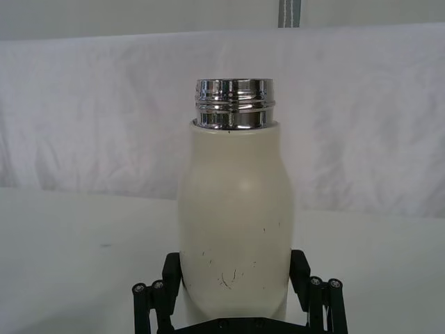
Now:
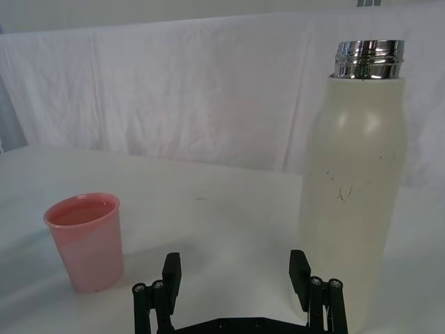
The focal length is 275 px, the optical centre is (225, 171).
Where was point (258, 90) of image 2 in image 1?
[179, 113]
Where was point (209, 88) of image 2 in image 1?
[126, 112]
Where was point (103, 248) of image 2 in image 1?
out of view
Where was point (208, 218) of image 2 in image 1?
[115, 270]
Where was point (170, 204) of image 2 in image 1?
[71, 255]
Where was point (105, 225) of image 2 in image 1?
out of view
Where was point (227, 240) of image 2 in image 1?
[131, 301]
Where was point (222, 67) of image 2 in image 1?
[138, 89]
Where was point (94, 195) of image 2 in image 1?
out of view
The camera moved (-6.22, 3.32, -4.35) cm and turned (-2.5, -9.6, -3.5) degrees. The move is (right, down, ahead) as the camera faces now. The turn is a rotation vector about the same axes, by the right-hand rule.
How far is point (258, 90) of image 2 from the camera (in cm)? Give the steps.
In image 1: (179, 113)
Lens distortion: small
Corrected for the turn = (179, 113) rotated by (2.5, 9.6, 3.5) degrees = (229, 100)
Shift in x = 229 - 258 = -29 px
Pixels from centre = 229 - 225 = 4 px
Depth = (focal length * move right - pixels from centre * move ahead) / shift = (275 * (-6.22) - 4 * (-4.35)) / (-29) = (-1710.5 - (-17.4)) / (-29) = -1693.1 / (-29) = 58.4 cm
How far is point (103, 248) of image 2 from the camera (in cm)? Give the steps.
In image 1: out of view, so can't triangulate
Depth ≈ 26.5 cm
